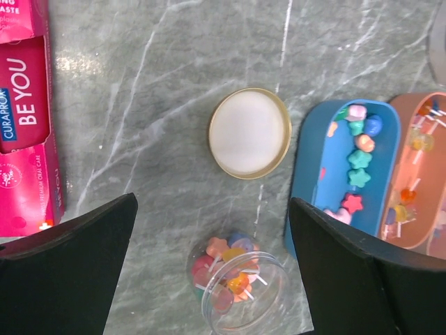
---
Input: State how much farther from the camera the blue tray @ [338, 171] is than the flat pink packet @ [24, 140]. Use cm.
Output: Close to 14.2 centimeters.
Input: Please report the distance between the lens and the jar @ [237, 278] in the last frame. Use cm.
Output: Looks like 26.8 centimeters.
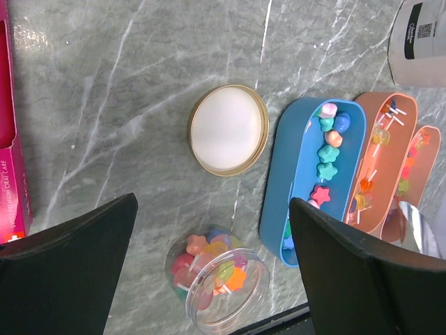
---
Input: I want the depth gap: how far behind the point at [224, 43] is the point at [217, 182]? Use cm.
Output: My estimate is 4.0 centimeters.
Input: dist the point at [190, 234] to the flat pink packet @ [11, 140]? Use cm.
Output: Best guess: 17.1 centimeters.
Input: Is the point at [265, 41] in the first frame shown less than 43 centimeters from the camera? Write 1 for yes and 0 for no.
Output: 1
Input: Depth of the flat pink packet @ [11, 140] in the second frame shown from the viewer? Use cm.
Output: Looks like 15.6 centimeters.
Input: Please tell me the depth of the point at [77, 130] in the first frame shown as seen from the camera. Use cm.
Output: About 20.8 centimeters.
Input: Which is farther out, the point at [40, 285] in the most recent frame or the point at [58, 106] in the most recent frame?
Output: The point at [58, 106] in the most recent frame is deeper.
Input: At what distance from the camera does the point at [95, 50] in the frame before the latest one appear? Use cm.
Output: Looks like 19.9 centimeters.
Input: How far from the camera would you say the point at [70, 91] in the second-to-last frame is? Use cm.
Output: 20.0 centimeters or so.
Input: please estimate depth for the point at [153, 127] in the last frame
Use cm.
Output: The depth is 22.3 centimeters.
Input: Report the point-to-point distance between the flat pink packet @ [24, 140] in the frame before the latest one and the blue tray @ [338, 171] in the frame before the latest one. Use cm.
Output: It's about 29.9 centimeters.
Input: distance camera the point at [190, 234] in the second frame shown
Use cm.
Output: Around 27.5 centimeters.
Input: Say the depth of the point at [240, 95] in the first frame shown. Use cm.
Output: The depth is 24.9 centimeters.
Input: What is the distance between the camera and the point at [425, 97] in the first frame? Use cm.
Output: Around 28.5 centimeters.
